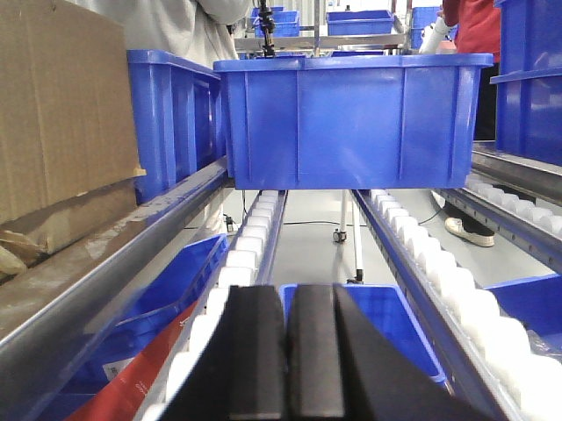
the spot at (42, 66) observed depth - 308 millimeters
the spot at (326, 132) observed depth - 586 millimeters
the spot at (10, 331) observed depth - 213 millimeters
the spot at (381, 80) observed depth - 563 millimeters
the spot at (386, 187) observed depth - 607 millimeters
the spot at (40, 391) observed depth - 230 millimeters
